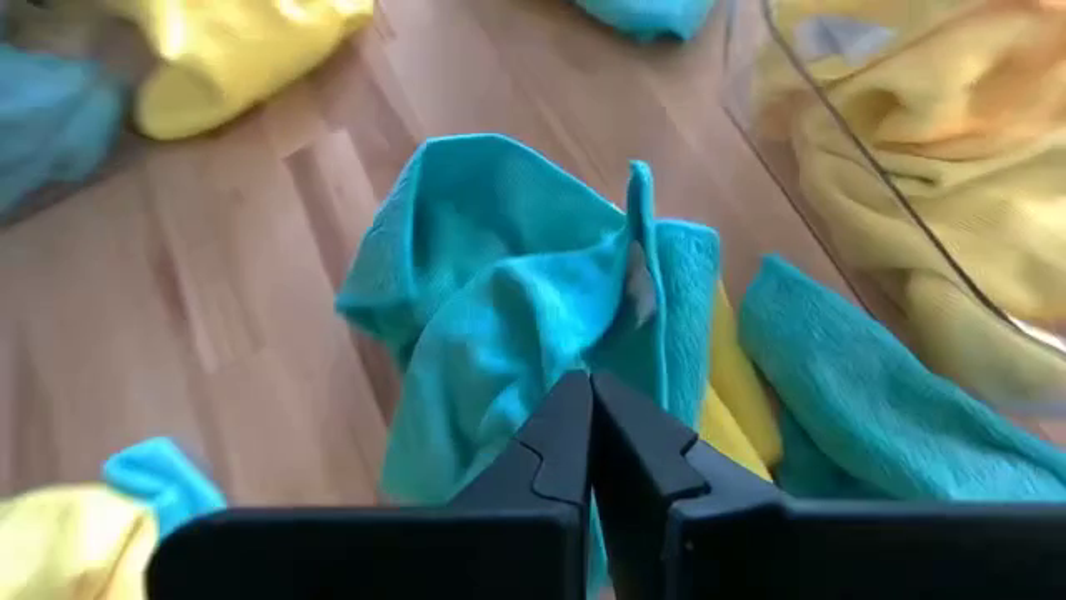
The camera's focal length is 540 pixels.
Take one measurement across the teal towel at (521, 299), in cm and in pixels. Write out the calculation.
Physical size ≈ 17.4 cm
Opposite edges: (377, 336), (716, 250)
Apparent size = √((716 - 377)² + (336 - 250)²) = 350 px
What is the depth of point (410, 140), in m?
0.339
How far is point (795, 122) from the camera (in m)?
0.272
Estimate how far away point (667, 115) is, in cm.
32.0
